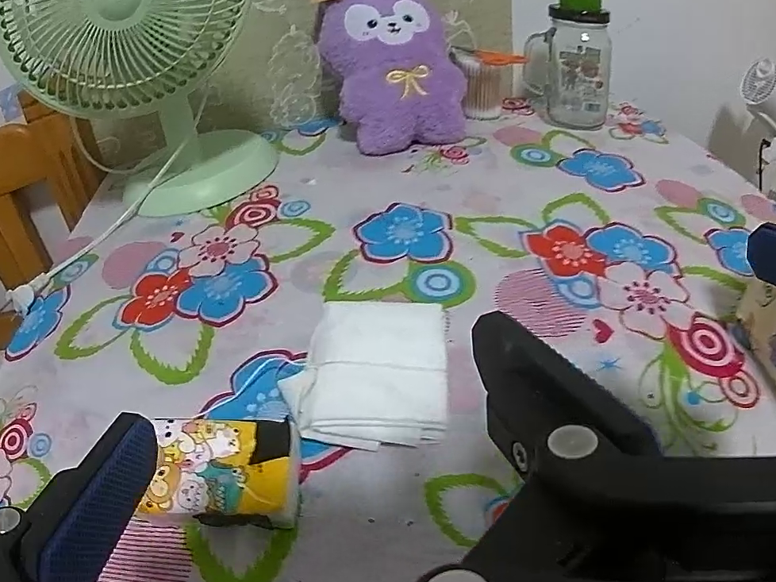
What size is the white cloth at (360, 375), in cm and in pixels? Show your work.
Actual size ≈ 7.4 cm
Edges: (296, 375), (446, 375)
Size in pixels = 446 - 296 = 150 px
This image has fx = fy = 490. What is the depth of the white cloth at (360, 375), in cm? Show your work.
Depth = focal length * actual size / size in pixels = 490 * 7.4 / 150 = 24.2 cm
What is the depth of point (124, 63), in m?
0.321
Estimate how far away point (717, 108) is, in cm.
67.9
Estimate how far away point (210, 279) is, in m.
0.353
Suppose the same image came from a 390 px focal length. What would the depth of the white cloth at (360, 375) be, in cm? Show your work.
Depth = focal length * actual size / size in pixels = 390 * 7.4 / 150 = 19.2 cm
